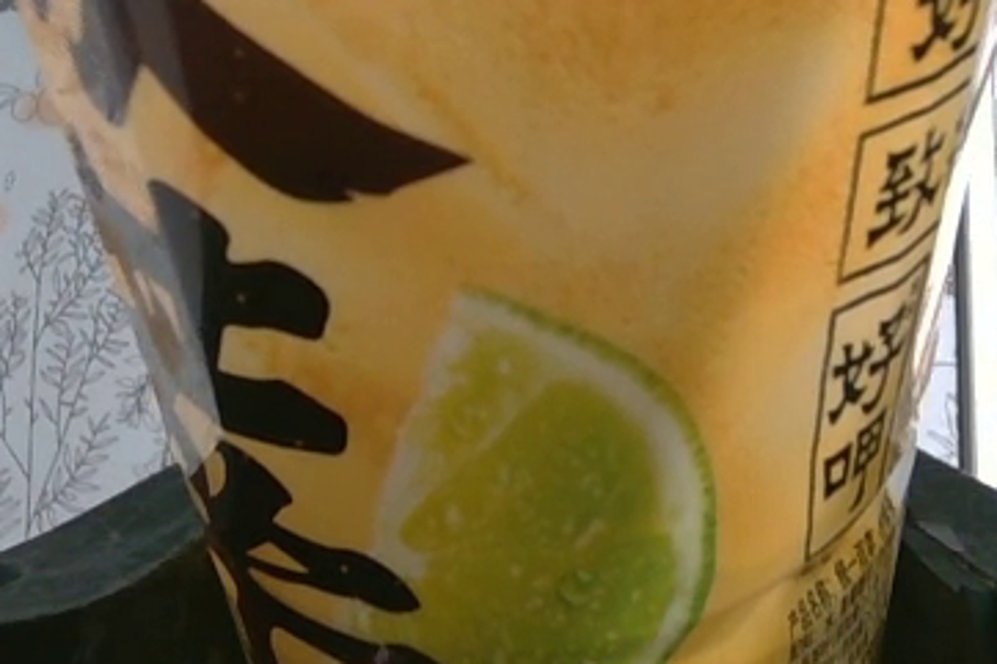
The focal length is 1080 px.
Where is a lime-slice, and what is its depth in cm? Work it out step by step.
Location: (552, 483)
Endpoints: (383, 504), (700, 609)
Span in pixels = sqrt((700 - 383)^2 + (609 - 504)^2) = 334 px
True span ≈ 2.2 cm
Depth = focal length * true span / span in pixels = 1080 * 2.2 / 334 = 7.1 cm
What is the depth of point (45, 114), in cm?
35.6
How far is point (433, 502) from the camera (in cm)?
6.7
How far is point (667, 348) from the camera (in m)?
0.062
